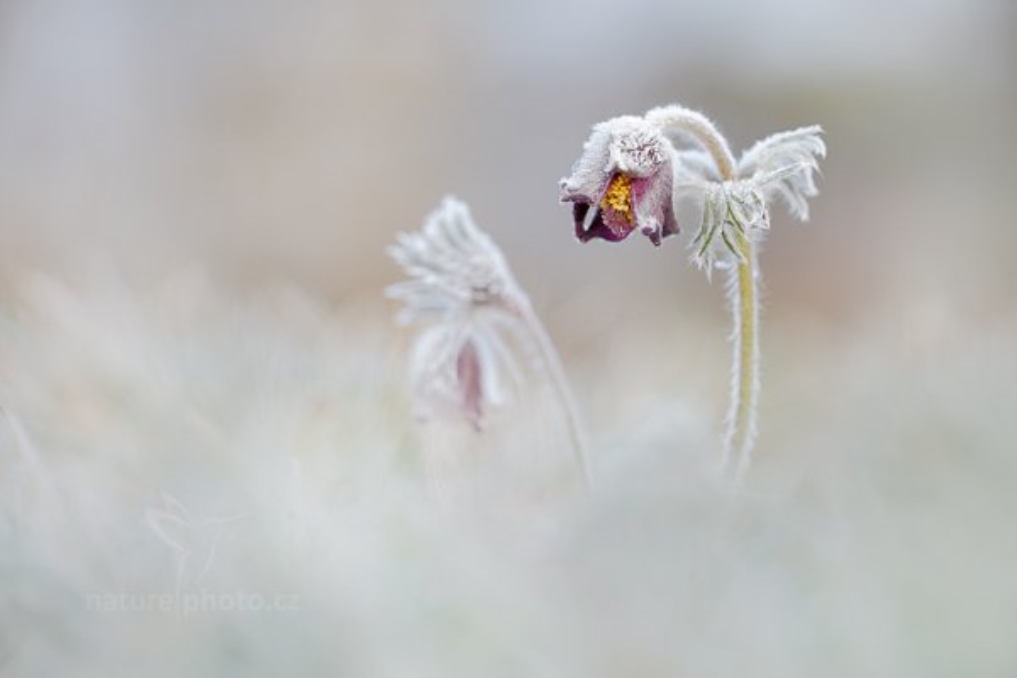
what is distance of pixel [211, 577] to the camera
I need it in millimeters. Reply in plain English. Measured from the camera, pixel [211, 577] is 349 millimeters away.
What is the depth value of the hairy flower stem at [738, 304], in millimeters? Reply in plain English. The camera is separated from the hairy flower stem at [738, 304] by 463 millimeters.
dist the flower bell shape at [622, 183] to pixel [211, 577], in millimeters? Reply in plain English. A string stretched from the flower bell shape at [622, 183] to pixel [211, 577] would measure 141 millimeters.
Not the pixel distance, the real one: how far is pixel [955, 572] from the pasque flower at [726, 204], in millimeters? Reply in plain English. Pixel [955, 572] and the pasque flower at [726, 204] sit about 144 millimeters from each other.
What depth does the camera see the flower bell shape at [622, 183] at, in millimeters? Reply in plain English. The camera's distance to the flower bell shape at [622, 183] comes out to 440 millimeters.
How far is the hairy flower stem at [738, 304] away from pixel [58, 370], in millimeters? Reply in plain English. The distance from the hairy flower stem at [738, 304] to pixel [58, 370] is 188 millimeters.
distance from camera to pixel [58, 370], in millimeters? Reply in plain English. From the viewpoint of this photo, pixel [58, 370] is 537 millimeters away.
